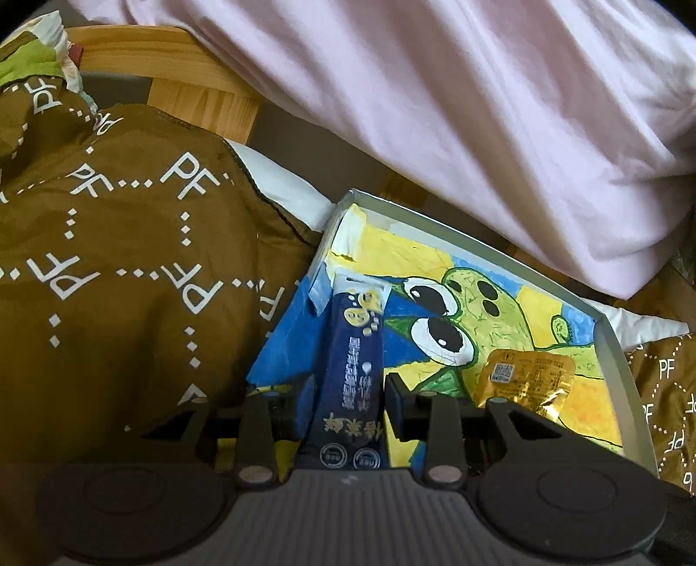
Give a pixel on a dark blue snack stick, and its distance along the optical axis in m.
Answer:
[353,362], 0.176 m

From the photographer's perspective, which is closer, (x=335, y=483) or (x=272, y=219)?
(x=335, y=483)

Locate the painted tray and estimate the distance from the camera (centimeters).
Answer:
(609,348), 29.2 centimeters

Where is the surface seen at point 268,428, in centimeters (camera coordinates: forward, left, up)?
(7.7, 2.1, -3.3)

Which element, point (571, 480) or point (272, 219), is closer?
point (571, 480)

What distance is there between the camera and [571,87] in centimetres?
23.6

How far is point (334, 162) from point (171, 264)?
0.204 m

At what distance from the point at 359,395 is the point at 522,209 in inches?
10.17

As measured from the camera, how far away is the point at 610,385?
0.270 meters

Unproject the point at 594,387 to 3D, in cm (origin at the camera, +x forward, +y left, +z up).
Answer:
(26.5, -26.4, -9.3)

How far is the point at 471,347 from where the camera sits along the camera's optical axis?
0.244 m

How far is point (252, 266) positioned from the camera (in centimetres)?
19.7

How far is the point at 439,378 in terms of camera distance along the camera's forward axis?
0.214 metres

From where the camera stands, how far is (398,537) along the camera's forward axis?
4.3cm

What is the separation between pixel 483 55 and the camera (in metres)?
0.201

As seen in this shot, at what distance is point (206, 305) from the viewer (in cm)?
16.3

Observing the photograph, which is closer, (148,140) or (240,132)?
(148,140)

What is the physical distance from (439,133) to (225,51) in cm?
20.6

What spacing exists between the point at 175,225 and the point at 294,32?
0.597 feet
